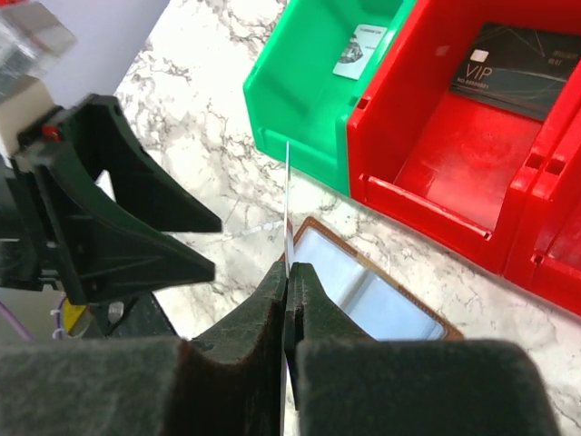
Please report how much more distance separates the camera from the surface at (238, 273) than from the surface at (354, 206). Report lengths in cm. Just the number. 5.9
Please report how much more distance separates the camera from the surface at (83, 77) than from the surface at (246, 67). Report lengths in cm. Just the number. 18.8
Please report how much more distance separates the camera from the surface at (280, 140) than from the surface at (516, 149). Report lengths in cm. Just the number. 8.1
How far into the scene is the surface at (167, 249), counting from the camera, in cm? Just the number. 24.3
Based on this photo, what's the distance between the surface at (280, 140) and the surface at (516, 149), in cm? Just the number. 18.6
